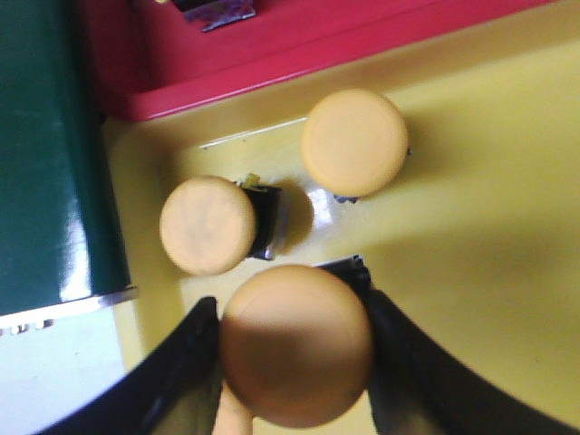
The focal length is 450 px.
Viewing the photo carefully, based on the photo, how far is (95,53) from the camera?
22.5 centimetres

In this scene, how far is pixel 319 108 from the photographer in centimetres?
16.7

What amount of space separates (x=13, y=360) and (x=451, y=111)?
302 mm

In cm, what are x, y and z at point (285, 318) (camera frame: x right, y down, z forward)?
(0.0, 2.5, 9.9)

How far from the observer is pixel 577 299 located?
0.702 ft

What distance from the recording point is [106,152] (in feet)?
0.701

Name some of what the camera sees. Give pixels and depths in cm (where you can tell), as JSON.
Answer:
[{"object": "yellow button", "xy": [296, 348], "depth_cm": 9.7}, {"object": "yellow tray", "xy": [489, 208], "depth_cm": 22.4}, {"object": "red tray", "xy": [299, 46]}]

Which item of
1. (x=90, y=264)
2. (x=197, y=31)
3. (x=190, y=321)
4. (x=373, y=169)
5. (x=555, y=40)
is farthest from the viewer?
(x=197, y=31)

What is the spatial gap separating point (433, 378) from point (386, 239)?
162 millimetres

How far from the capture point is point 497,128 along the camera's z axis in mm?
224

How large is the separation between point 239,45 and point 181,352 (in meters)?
0.205

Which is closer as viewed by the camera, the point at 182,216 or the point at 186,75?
the point at 182,216

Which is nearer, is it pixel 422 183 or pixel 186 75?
pixel 422 183

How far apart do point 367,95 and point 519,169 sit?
0.105m

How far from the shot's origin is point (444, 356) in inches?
3.23

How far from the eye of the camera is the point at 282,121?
24.6 cm

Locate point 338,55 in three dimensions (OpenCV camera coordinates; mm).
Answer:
(24, -71, 210)

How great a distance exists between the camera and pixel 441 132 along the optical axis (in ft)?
0.752
